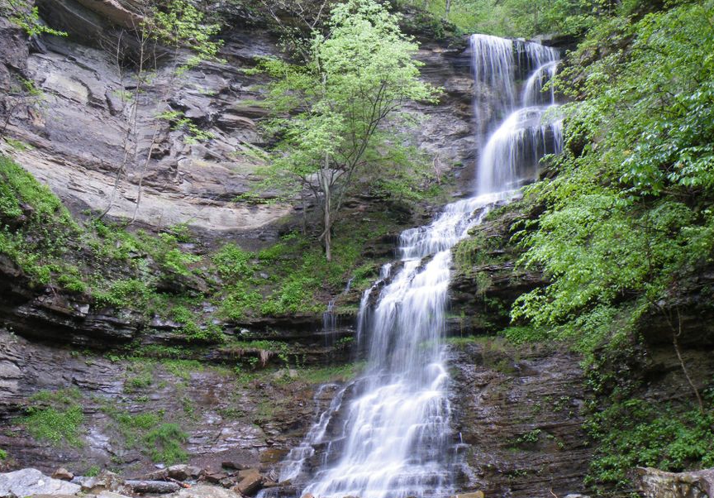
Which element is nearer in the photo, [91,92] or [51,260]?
[51,260]

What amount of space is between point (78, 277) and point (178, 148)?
869 centimetres

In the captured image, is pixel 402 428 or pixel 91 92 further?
pixel 91 92

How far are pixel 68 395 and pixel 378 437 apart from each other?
727 cm

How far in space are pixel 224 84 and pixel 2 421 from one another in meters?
16.2

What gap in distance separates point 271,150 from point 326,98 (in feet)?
13.3

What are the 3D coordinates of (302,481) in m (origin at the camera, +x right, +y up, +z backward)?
(-1.16, -4.94, -11.16)

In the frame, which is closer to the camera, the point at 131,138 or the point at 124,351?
the point at 124,351

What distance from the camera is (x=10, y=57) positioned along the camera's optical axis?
17.2 m

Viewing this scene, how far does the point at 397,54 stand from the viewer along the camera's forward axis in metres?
17.0

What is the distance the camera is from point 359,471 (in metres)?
11.0

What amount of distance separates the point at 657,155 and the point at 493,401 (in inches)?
248

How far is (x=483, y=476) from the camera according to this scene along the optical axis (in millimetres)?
9852

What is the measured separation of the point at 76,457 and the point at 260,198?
12209 millimetres

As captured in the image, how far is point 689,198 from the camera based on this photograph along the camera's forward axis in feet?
30.3

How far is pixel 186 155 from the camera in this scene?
67.7 feet

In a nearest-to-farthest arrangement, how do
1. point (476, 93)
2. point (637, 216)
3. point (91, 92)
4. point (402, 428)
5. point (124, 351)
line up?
point (637, 216), point (402, 428), point (124, 351), point (91, 92), point (476, 93)

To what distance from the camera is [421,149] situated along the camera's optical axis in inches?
880

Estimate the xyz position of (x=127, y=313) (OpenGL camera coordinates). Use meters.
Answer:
(-6.28, -1.77, -14.12)

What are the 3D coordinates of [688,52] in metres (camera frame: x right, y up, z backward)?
(4.67, 2.77, -7.57)

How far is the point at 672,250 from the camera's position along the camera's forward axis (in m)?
7.60

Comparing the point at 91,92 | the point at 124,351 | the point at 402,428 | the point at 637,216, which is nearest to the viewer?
the point at 637,216

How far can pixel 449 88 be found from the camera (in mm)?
23561
